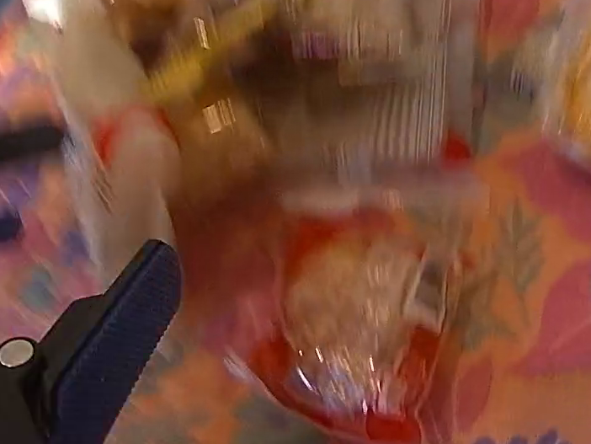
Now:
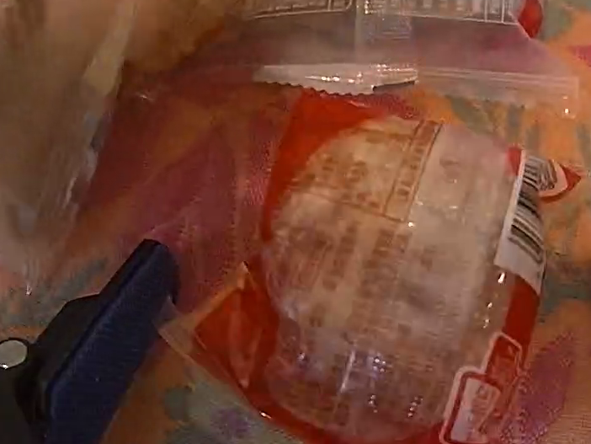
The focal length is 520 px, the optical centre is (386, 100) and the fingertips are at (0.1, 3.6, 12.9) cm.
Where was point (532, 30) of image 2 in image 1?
[459, 156]
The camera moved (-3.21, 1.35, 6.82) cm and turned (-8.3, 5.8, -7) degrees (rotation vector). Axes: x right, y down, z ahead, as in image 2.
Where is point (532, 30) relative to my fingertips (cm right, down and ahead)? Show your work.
Same point in image 1: (459, 156)
Lens distortion: small
Corrected for the turn = (459, 156) rotated by (8.3, -5.8, 7) degrees = (403, 86)
Disparity in x = 403 − 532 = -129 px
Pixels from centre = 403 − 386 = 17 px
Depth = (focal length × move right − pixels from centre × move ahead) / disparity = (520 × (-3.21) − 17 × 6.82) / (-129) = (-1669.2 − 115.94) / (-129) = -1785.14 / (-129) = 13.8 cm
Right of the camera = (x − centre x) × depth / focal length = (532 − 386) × 13.8 / 520 = 3.9 cm
Down from the camera = (y − centre y) × depth / focal length = (30 − 100) × 13.8 / 520 = -1.9 cm
From the fingertips = (right, down, depth) − fingertips = (3.9, -1.9, 13.8) − (0.1, 3.6, 12.9) = (3.8, -5.5, 0.9) cm
Between the fingers? no
